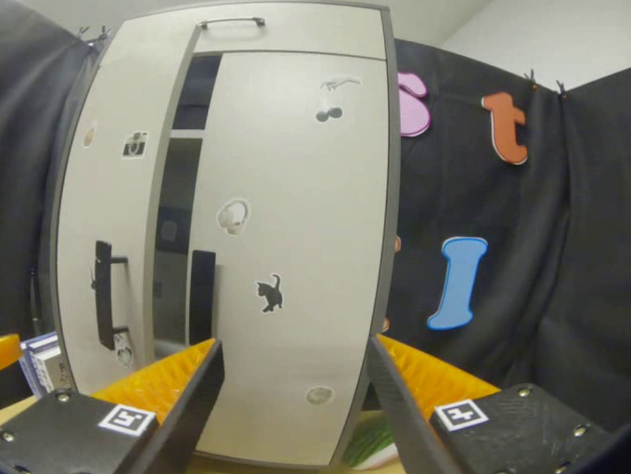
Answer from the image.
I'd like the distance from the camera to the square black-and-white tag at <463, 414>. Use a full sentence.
The square black-and-white tag at <463, 414> is at a depth of 69 mm.
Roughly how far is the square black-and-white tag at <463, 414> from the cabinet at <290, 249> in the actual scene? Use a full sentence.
Between the square black-and-white tag at <463, 414> and the cabinet at <290, 249>, the distance is 308 mm.
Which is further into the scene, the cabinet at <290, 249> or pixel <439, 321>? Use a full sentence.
As for the cabinet at <290, 249> and pixel <439, 321>, the farther away is pixel <439, 321>.
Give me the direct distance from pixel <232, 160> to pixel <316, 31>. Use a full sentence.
The segment joining pixel <232, 160> and pixel <316, 31> has a length of 295 mm.
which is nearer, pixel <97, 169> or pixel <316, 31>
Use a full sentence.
Weighing pixel <97, 169> against pixel <316, 31> for camera distance, the nearer is pixel <97, 169>.
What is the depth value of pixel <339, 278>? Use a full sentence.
The distance from the camera to pixel <339, 278> is 367 mm.
